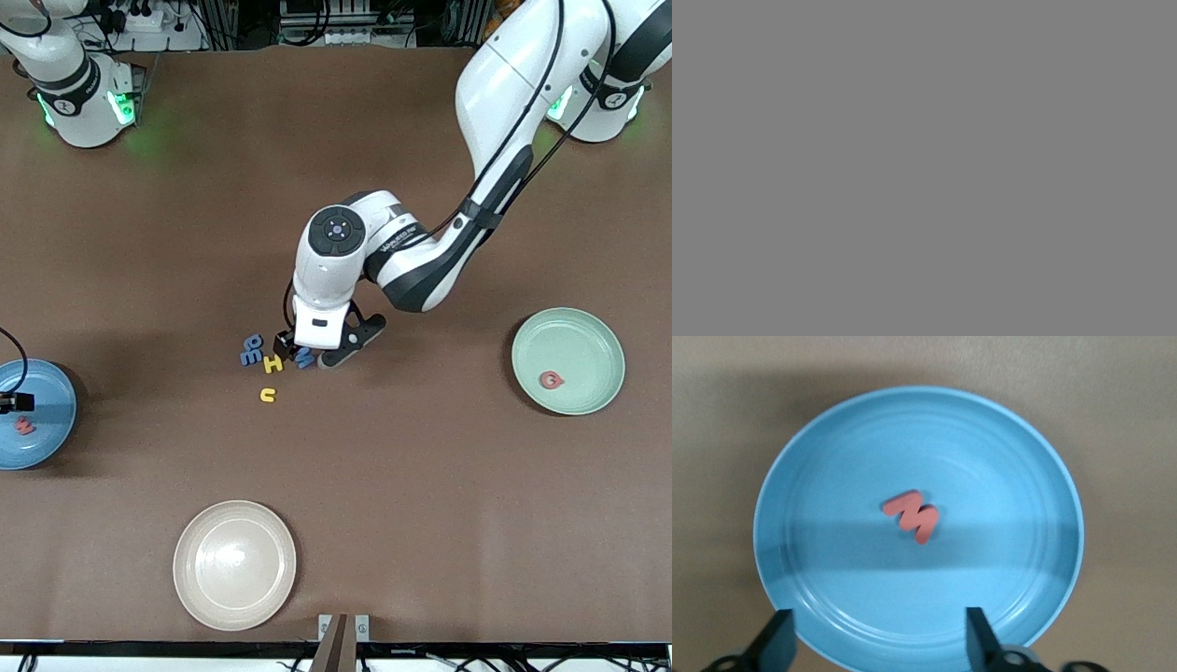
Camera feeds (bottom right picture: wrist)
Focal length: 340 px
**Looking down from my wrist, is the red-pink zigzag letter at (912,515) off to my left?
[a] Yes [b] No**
b

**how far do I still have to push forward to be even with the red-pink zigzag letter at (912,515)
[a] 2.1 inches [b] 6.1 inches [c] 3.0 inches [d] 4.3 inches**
a

